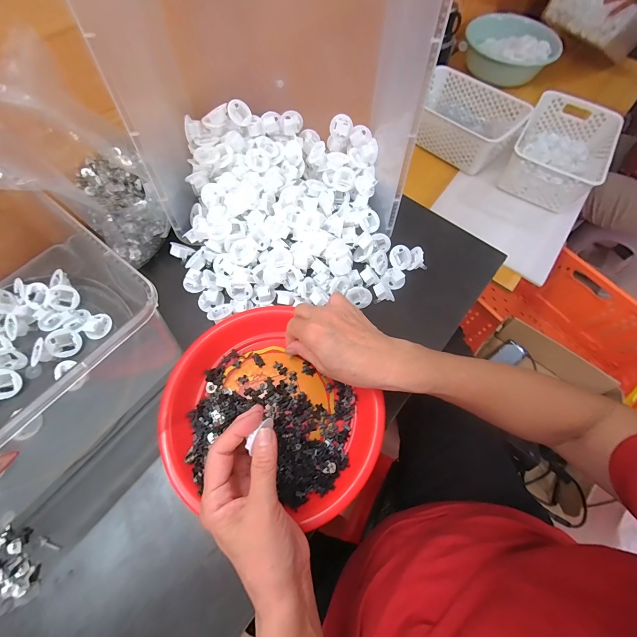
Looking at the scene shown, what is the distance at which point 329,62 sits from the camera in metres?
0.407

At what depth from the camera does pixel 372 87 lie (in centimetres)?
41.6

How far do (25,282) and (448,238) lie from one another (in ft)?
1.875

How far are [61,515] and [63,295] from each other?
251 millimetres

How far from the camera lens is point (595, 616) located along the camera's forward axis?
19.9 centimetres

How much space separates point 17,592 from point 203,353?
26.2 centimetres

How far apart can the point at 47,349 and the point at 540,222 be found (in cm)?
104.7

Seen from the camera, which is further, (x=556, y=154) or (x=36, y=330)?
(x=556, y=154)

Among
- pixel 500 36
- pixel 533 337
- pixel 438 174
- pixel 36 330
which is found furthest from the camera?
pixel 500 36

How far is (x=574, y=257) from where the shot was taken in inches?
41.31

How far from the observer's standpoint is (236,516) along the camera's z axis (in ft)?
0.748

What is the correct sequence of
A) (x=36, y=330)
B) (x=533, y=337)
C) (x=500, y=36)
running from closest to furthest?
(x=36, y=330) → (x=533, y=337) → (x=500, y=36)

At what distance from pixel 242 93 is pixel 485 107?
2.586 ft

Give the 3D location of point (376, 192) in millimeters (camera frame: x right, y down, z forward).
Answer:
(87, -186, 456)

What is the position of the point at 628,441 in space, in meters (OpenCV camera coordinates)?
(0.255, 0.102, 0.253)

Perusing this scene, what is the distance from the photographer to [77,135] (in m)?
0.301

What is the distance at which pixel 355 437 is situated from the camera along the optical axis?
0.332 meters

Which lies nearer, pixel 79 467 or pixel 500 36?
pixel 79 467

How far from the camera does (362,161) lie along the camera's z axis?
453mm

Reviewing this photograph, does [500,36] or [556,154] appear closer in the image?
[556,154]

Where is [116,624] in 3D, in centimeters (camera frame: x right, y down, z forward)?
(-17.8, 27.0, 27.1)

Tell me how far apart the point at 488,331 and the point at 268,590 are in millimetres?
1005

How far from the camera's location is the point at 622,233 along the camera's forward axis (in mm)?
1118
